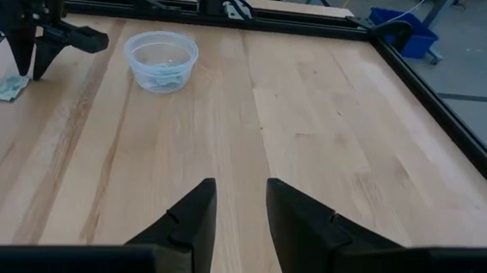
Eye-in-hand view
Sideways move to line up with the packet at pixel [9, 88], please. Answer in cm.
Left 29.4 cm
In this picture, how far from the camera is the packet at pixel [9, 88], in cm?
38.1 cm
